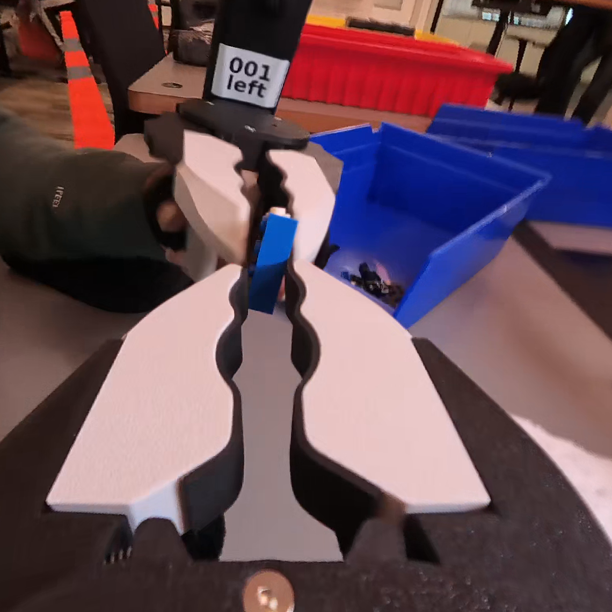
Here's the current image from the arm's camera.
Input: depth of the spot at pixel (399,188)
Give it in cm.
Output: Approx. 58.1 centimetres.
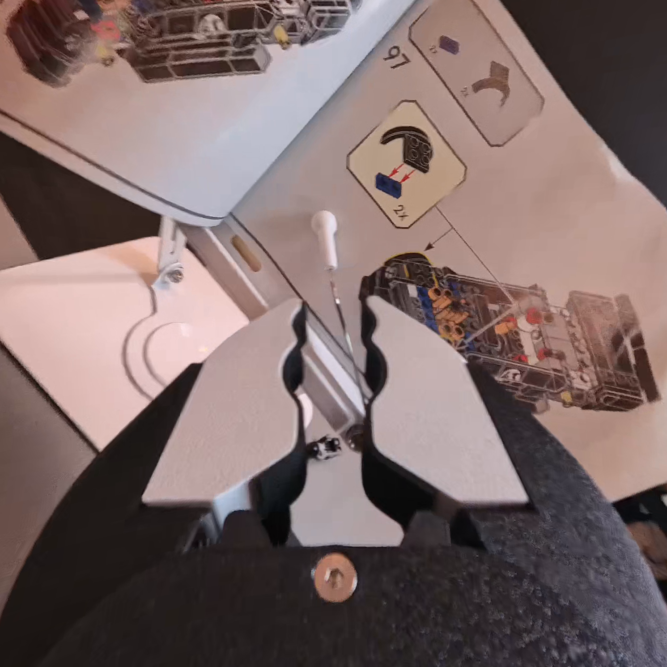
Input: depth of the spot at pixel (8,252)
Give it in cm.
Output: Approx. 24.8 centimetres.
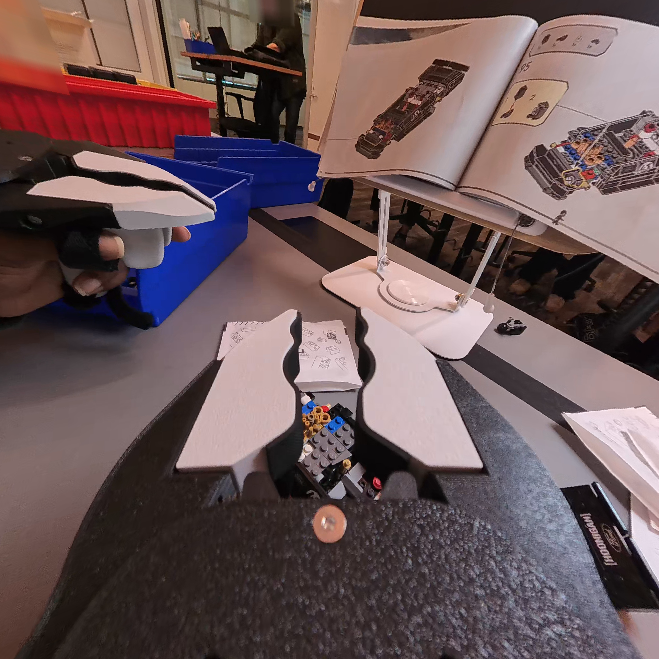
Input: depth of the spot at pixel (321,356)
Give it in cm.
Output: Approx. 28.9 centimetres.
